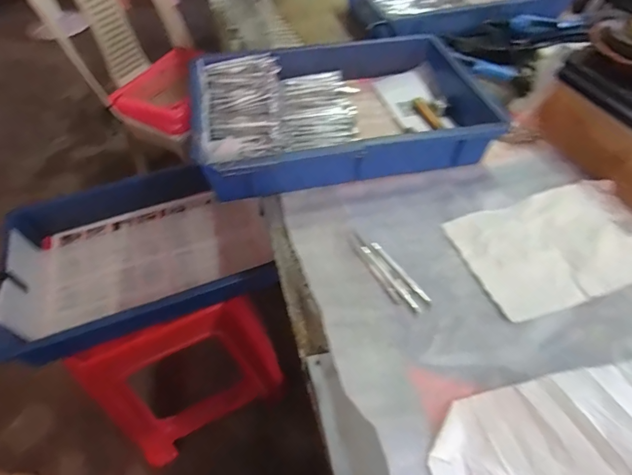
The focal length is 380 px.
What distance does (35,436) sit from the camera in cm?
99.9

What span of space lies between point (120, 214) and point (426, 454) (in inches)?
26.58

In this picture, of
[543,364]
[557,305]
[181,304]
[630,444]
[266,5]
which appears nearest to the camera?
[630,444]

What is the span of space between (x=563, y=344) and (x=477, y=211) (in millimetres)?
193

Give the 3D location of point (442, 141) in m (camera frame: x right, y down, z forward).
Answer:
(0.173, -0.130, 0.521)

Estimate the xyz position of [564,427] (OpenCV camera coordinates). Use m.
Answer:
(0.226, 0.172, 0.348)

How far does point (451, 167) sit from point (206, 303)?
431mm

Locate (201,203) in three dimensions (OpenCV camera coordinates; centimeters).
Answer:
(-22.9, -6.9, 76.7)

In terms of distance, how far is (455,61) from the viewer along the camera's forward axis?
0.688 metres

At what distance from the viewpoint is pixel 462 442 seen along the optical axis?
0.337 meters

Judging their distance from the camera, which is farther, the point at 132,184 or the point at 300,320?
the point at 132,184

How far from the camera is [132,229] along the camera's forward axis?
728 millimetres

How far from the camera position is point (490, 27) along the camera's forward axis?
77.2 cm

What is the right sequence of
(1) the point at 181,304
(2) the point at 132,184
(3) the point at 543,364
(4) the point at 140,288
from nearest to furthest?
(3) the point at 543,364 < (1) the point at 181,304 < (4) the point at 140,288 < (2) the point at 132,184

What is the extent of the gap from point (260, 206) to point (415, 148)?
32.9 cm

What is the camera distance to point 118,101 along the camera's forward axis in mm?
1073

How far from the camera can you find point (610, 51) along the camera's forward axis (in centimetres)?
48.6

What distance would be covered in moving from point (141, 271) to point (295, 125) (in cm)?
36.4

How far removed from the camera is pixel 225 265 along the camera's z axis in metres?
0.669

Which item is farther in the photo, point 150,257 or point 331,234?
point 150,257

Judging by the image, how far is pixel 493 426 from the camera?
0.348m

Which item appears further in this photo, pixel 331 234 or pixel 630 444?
pixel 331 234

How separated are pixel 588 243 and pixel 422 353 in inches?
10.41
